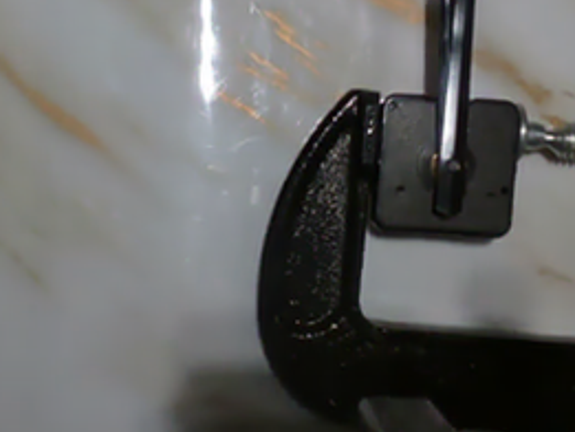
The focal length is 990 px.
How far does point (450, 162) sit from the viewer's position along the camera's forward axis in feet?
1.293

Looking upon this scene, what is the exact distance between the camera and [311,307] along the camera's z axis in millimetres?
413

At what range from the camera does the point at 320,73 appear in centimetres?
42.3

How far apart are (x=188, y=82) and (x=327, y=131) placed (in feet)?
0.207

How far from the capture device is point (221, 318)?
423 millimetres

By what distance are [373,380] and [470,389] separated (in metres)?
0.040

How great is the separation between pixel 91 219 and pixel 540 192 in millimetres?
191

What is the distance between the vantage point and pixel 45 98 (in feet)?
1.363

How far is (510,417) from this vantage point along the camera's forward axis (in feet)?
1.381

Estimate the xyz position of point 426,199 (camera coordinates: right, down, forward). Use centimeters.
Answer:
(5.5, -0.7, 40.2)

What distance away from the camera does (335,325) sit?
41.4 cm

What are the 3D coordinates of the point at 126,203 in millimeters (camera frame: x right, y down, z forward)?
(-68, -5, 419)

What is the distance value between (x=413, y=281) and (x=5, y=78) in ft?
0.633

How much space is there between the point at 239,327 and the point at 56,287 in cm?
7.9

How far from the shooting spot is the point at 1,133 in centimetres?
41.5

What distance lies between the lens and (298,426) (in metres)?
0.426

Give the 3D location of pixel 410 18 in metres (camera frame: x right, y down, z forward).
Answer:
(0.052, -0.084, 0.425)

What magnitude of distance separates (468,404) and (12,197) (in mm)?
209
